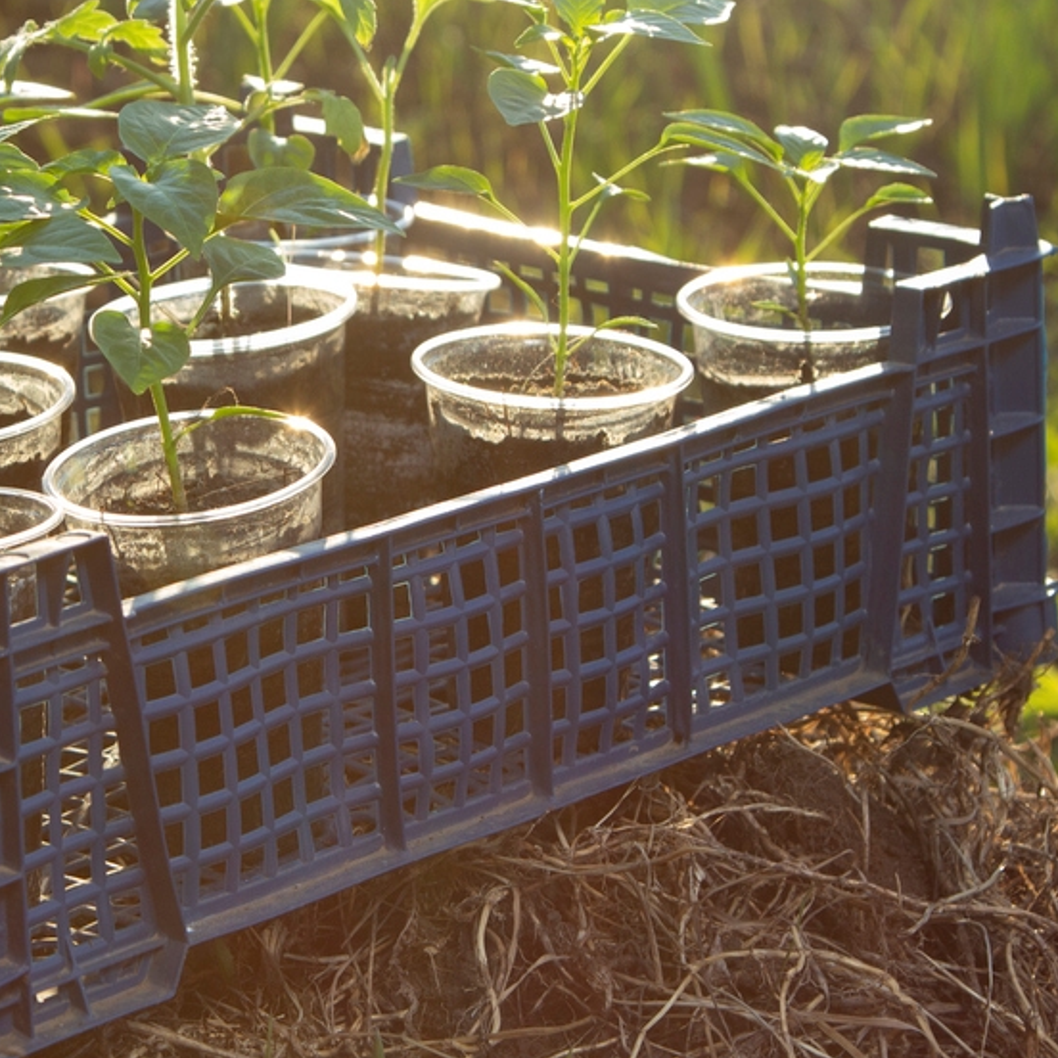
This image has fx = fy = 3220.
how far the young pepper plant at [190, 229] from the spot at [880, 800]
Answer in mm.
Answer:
310 mm
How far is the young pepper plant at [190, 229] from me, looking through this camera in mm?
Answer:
748 mm
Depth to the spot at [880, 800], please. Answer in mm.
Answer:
926 mm
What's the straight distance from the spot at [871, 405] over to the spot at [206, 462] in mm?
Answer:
190 mm
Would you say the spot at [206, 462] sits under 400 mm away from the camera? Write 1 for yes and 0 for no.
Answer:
0
